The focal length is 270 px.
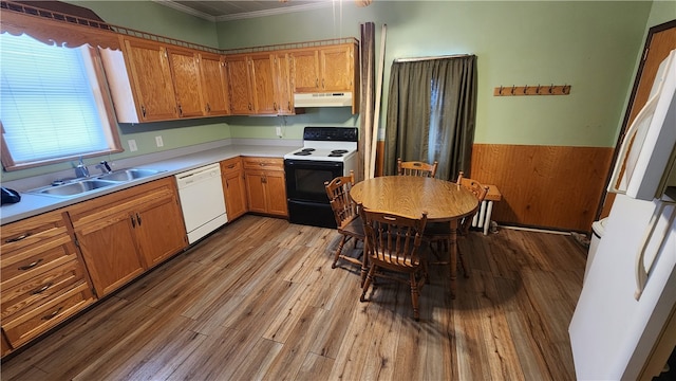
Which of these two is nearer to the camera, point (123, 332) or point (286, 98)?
point (123, 332)

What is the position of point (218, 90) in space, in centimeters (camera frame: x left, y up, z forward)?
(153, 127, 347)

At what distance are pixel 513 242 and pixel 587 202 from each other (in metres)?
0.92

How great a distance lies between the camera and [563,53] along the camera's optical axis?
8.77 ft

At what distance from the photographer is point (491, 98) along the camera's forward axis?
2.97 m

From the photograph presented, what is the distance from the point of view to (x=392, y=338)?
1815 millimetres

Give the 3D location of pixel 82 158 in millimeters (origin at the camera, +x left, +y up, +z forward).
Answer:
(2295, 290, 2443)

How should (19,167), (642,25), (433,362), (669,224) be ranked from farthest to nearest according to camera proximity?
1. (642,25)
2. (19,167)
3. (433,362)
4. (669,224)

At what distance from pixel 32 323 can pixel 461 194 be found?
10.3ft

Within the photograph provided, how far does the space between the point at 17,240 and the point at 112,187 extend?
1.98 feet

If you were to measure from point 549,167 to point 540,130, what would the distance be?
423 millimetres

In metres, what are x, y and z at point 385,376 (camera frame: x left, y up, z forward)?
(-0.27, -1.07, 1.57)

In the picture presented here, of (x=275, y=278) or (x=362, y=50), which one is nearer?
(x=275, y=278)

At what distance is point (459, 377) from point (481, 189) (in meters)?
1.38

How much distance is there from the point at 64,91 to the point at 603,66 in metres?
4.95

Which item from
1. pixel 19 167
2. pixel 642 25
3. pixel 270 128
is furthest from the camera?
pixel 270 128

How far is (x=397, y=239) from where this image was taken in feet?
5.90

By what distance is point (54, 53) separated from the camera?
2.29 meters

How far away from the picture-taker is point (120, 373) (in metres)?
1.62

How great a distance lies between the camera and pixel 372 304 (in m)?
2.12

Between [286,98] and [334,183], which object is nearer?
[334,183]

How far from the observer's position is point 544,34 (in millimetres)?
2678

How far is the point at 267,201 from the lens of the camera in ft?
11.7
